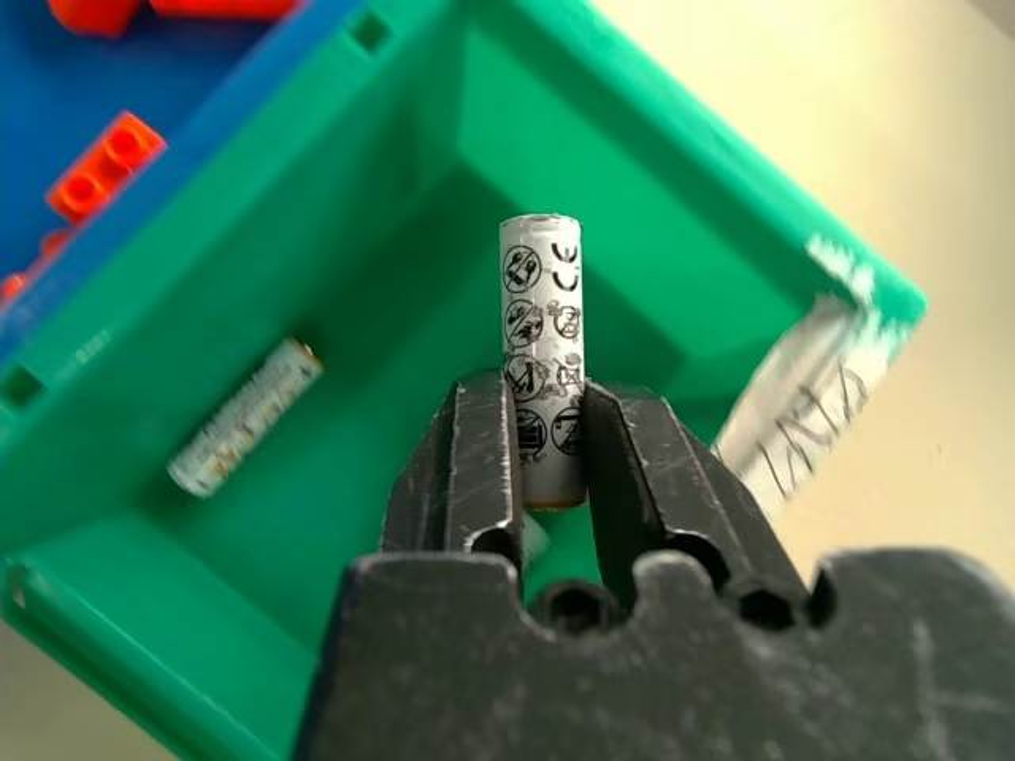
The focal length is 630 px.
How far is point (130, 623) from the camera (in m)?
0.12
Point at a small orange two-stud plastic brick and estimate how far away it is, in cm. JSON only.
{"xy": [129, 143], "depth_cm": 15.5}
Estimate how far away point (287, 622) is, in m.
0.17
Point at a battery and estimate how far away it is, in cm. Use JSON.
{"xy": [291, 368], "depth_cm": 16.9}
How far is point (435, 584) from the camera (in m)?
0.06
